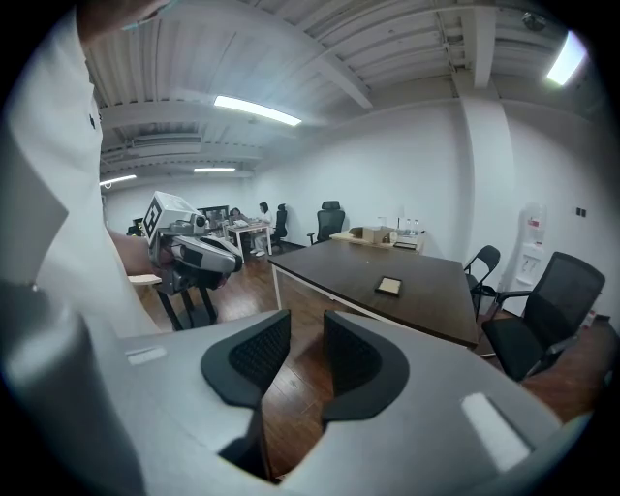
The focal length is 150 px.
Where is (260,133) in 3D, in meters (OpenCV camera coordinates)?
(-1.023, -2.289, 2.465)

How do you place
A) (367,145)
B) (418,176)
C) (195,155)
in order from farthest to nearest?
1. (195,155)
2. (367,145)
3. (418,176)

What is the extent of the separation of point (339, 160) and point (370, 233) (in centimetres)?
149.0

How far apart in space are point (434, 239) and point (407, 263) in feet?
3.80

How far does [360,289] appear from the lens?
560 mm

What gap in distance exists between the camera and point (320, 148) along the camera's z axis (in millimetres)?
2246

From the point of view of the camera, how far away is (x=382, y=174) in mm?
1714

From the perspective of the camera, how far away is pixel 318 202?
2.54 m

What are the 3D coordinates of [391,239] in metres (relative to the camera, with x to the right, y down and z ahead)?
(0.700, -0.052, 1.169)

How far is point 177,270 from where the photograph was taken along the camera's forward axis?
18.6 centimetres

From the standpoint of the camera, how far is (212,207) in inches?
146.31

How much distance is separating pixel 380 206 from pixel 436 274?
1.43 meters

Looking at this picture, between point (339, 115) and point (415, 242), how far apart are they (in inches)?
85.52

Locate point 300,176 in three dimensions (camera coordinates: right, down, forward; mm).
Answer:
(-188, -1334, 2676)

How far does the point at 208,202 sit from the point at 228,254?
4.58m

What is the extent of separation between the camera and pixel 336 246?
3.785ft

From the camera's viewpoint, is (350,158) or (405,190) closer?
(405,190)

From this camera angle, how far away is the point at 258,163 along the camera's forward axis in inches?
140.64

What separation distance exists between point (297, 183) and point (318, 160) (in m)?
0.63

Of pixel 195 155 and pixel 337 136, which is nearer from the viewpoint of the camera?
pixel 337 136

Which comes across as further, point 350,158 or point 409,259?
point 350,158

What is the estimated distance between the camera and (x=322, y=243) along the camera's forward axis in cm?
125.1

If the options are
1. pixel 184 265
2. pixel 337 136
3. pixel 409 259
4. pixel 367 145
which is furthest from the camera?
pixel 337 136
